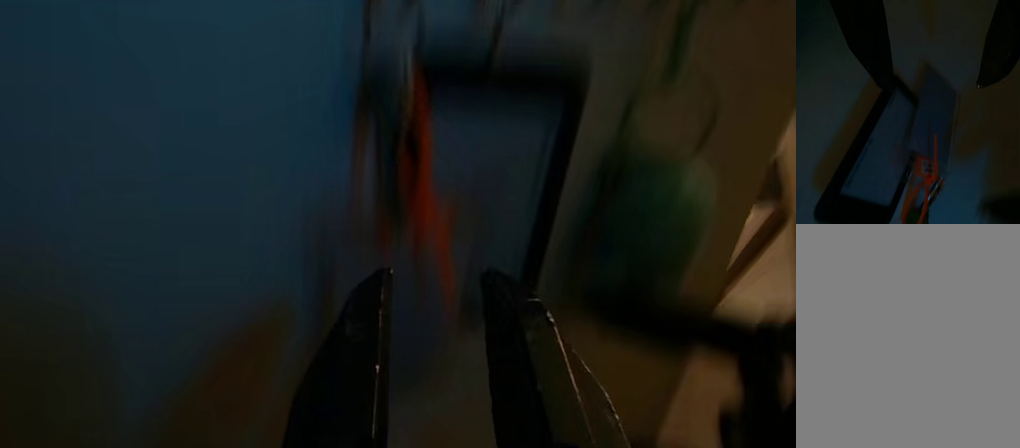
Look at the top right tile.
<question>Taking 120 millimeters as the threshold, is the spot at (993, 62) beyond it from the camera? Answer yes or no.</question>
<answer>no</answer>
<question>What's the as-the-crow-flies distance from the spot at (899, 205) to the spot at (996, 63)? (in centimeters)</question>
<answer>~15.4 centimeters</answer>
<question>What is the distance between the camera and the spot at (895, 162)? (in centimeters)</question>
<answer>~17.6 centimeters</answer>
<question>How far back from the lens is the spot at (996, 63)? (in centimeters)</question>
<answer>~8.0 centimeters</answer>
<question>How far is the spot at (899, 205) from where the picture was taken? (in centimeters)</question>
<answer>~17.6 centimeters</answer>
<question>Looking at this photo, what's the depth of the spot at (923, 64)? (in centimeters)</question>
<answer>~21.1 centimeters</answer>
